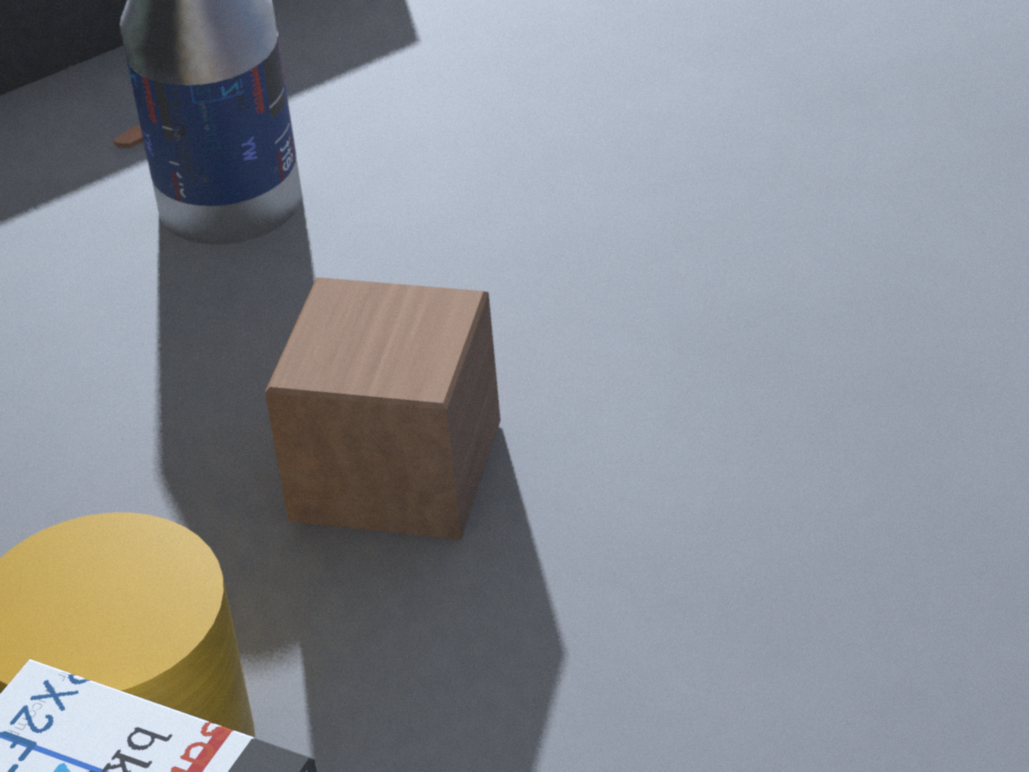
Now determine: the surface at x=214, y=93 or the block near x=386, y=407, which is farther from the camera? Answer in a sentence. Comparing the surface at x=214, y=93 with the block near x=386, y=407, the object at greater depth is the surface at x=214, y=93.
Please determine how far apart the surface at x=417, y=496 and the block near x=386, y=407 are. Measure in centimetres. Answer in a sentence. The distance of the surface at x=417, y=496 from the block near x=386, y=407 is about 3.1 centimetres.
Now find how far the surface at x=156, y=509 is from the surface at x=168, y=682. Measure in centimetres. Answer in a sentence. The Euclidean distance from the surface at x=168, y=682 to the surface at x=156, y=509 measures 12.2 centimetres.
From the surface at x=1009, y=234, how far is the surface at x=214, y=93, in centimetres? Answer in a sentence. The surface at x=1009, y=234 and the surface at x=214, y=93 are 24.4 centimetres apart.
The surface at x=287, y=513 is how far from the camera, in centimetres? Answer in a sentence. Relative to the camera, the surface at x=287, y=513 sits at a depth of 61.4 centimetres.
Tell me the distance between the camera and the surface at x=168, y=682. Measure in centimetres. Answer in a sentence. The z-distance from the camera to the surface at x=168, y=682 is 50.9 centimetres.
Is the surface at x=1009, y=234 farther from the camera than the surface at x=417, y=496, or is it the other way around? Answer in a sentence. In terms of distance to the camera, between the surface at x=1009, y=234 and the surface at x=417, y=496 the larger belongs to the surface at x=1009, y=234.
